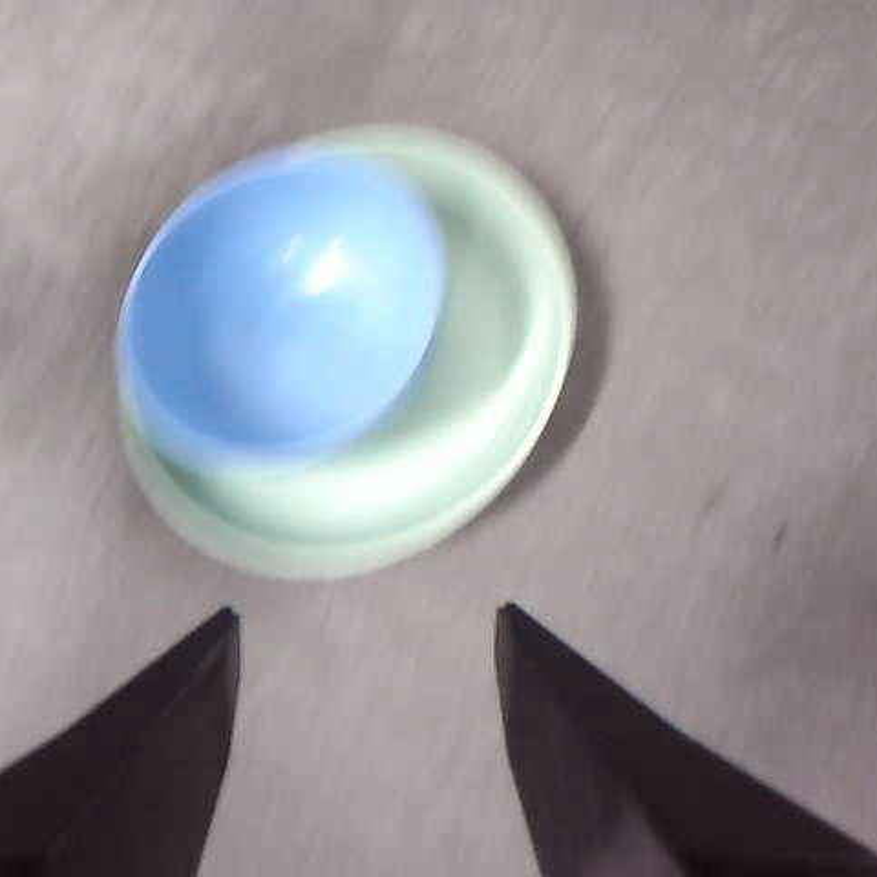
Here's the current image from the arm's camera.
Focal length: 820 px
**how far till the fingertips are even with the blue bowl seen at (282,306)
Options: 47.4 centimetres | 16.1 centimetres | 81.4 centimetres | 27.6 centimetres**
27.6 centimetres

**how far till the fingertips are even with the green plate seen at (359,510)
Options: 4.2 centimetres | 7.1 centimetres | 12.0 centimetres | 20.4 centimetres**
20.4 centimetres

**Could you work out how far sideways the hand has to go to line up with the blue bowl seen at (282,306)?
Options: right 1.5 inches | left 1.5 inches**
left 1.5 inches

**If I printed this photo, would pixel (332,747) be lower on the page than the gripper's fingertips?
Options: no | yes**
yes

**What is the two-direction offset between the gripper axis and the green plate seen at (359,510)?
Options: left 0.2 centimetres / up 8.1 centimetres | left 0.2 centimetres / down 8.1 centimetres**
left 0.2 centimetres / down 8.1 centimetres

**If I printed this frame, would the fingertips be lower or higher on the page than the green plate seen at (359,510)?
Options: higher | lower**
lower

